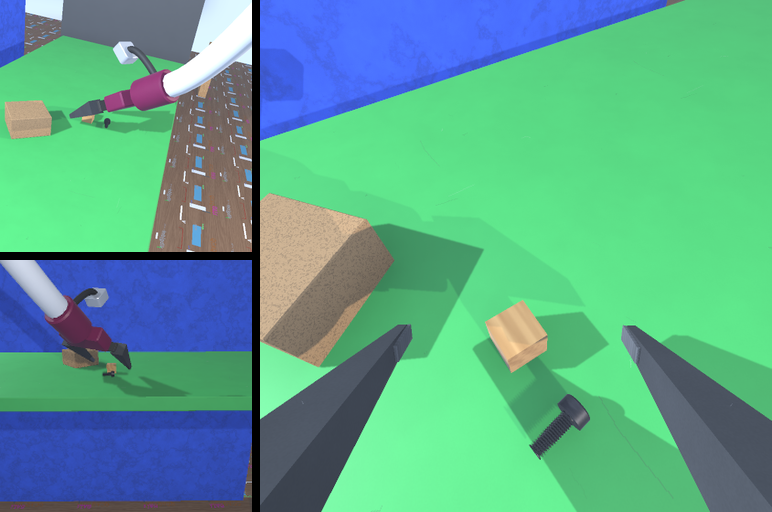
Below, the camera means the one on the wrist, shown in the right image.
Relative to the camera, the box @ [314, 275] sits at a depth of 16 cm.
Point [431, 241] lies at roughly 23 cm from the camera.
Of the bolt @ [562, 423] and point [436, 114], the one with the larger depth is point [436, 114].
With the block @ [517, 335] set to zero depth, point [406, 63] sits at 35 cm.
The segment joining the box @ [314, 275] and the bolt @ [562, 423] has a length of 15 cm.
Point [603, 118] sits 30 cm from the camera.
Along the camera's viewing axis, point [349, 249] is 18 cm out.
